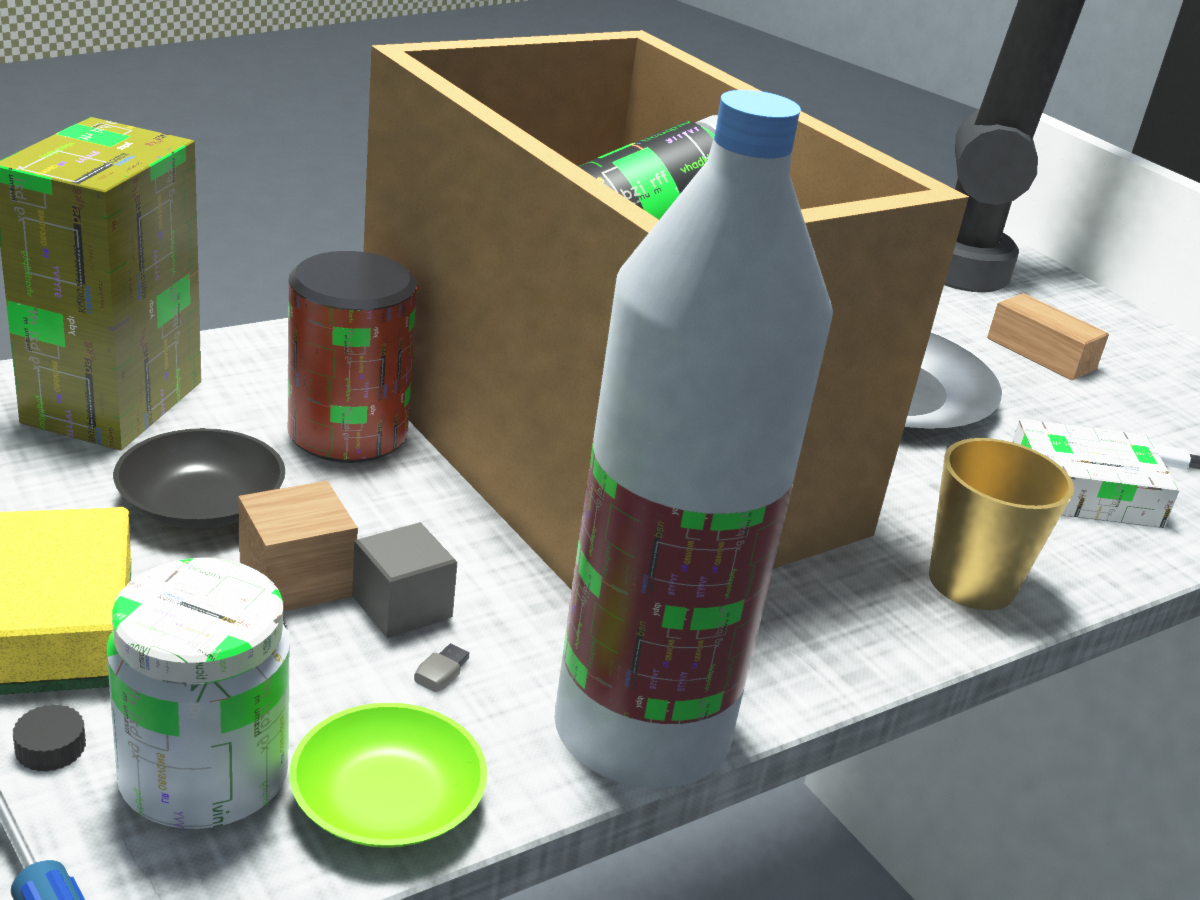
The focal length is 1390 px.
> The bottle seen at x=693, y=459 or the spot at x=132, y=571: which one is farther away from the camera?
spot at x=132, y=571
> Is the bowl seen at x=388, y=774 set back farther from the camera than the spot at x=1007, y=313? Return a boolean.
false
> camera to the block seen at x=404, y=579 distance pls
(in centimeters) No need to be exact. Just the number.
69
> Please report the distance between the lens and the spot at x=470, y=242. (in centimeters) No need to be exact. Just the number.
78
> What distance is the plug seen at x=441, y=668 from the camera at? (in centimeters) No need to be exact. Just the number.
68
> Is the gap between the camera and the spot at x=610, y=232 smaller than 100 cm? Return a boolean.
true
